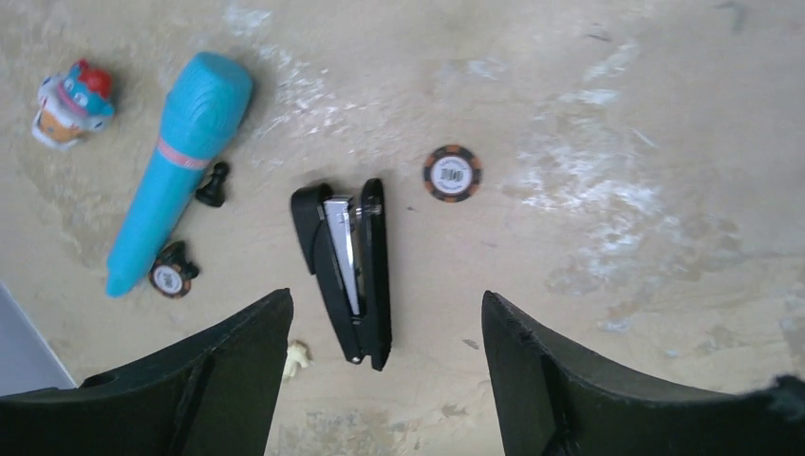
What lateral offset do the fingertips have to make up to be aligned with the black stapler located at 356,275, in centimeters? Left by 3.0 cm.
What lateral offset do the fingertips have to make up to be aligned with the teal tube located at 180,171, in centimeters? Left by 14.8 cm.
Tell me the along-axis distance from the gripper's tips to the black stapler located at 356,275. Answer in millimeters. 95 mm.
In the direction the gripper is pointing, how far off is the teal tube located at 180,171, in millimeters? 135 mm.
